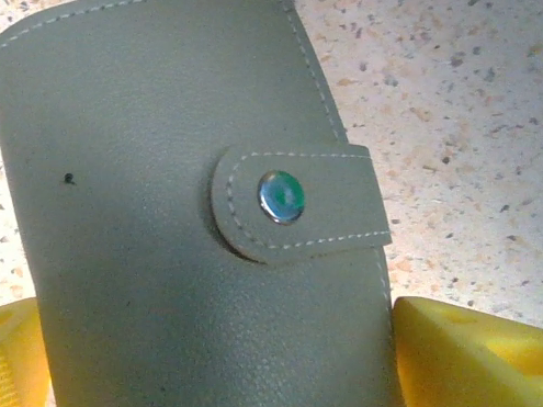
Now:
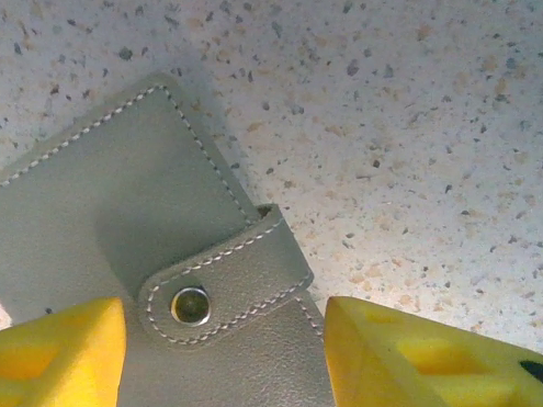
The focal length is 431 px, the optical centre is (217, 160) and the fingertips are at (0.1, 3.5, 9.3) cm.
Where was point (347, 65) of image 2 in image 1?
[453, 55]
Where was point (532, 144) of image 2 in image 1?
out of view
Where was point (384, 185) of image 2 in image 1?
[445, 184]
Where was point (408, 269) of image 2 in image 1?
[438, 274]
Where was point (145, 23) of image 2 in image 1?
out of view
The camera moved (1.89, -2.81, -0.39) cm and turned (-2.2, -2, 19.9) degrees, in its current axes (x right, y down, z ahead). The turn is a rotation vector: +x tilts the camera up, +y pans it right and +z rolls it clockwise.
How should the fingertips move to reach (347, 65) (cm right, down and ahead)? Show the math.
Match in image 1: (453, 55)
Lens distortion: small
Corrected for the turn = (453, 55) rotated by (2.2, 2, -19.9) degrees = (421, -44)
Disparity in y = -44 − 65 = -109 px
Pixels from centre = -44 − 160 = -204 px
Depth = (focal length × move down − pixels from centre × move ahead) ÷ disparity = (431 × (-2.81) − (-204) × (-0.39)) ÷ (-109) = (-1211.11 − 79.56) ÷ (-109) = -1290.67 ÷ (-109) = 11.8 cm
Right of the camera = (x − centre x) × depth ÷ focal length = (347 − 217) × 11.8 ÷ 431 = 3.6 cm
Down from the camera = (y − centre y) × depth ÷ focal length = (65 − 160) × 11.8 ÷ 431 = -2.6 cm
Offset = (right, down, depth) − fingertips = (3.6, -2.6, 11.8) − (0.1, 3.5, 9.3) = (3.5, -6.1, 2.5) cm
If I closed now, would that point be between the fingertips? no
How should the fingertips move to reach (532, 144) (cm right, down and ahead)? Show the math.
Match in image 1: out of view, so can't triangulate
Depth ≈ 11.9 cm
Right of the camera = (x − centre x) × depth ÷ focal length = (532 − 217) × 11.9 ÷ 431 = 8.7 cm
Down from the camera = (y − centre y) × depth ÷ focal length = (144 − 160) × 11.9 ÷ 431 = -0.4 cm
Offset = (right, down, depth) − fingertips = (8.7, -0.4, 11.9) − (0.1, 3.5, 9.3) = (8.6, -3.9, 2.6) cm
If I closed now, would that point be between the fingertips? no
